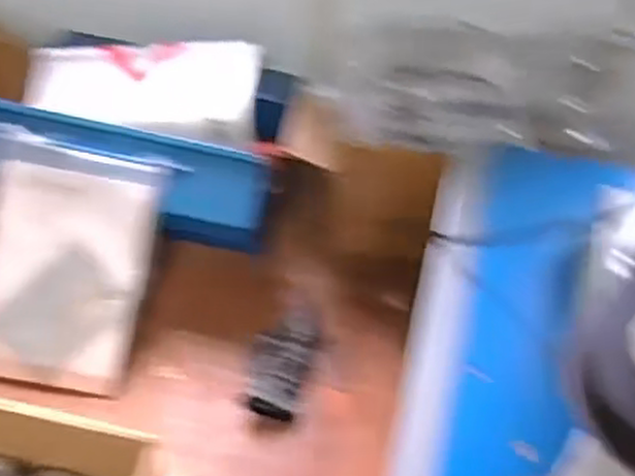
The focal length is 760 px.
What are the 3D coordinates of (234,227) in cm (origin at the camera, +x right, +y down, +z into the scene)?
(-9.6, -1.4, 91.7)

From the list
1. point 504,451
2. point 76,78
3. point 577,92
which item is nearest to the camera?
point 504,451

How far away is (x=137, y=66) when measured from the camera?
0.97m

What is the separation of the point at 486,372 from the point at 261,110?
0.49m

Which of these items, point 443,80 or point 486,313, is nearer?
point 486,313

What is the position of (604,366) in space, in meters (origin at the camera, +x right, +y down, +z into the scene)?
(0.182, 0.080, 0.475)

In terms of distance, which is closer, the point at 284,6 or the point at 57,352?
the point at 57,352

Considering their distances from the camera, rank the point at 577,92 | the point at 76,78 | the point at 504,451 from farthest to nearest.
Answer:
the point at 76,78 > the point at 577,92 > the point at 504,451

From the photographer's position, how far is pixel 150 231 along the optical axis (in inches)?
35.55

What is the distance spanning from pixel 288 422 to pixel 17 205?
0.40 meters

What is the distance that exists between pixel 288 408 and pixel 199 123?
358 mm

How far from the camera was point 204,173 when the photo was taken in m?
0.90

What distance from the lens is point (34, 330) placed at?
90.8cm

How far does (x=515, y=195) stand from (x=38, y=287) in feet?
1.82

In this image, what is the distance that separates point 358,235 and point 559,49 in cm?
32.9

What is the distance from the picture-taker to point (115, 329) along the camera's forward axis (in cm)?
90.7

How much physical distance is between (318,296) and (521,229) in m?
0.30

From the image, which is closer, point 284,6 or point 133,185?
point 133,185

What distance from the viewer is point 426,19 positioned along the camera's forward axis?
36.90 inches

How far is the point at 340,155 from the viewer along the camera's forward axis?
93.3 centimetres

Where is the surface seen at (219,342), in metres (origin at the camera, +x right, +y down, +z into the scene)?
(-0.118, 0.126, 0.950)

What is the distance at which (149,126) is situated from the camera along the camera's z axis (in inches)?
36.43

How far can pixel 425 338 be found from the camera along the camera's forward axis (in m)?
0.72
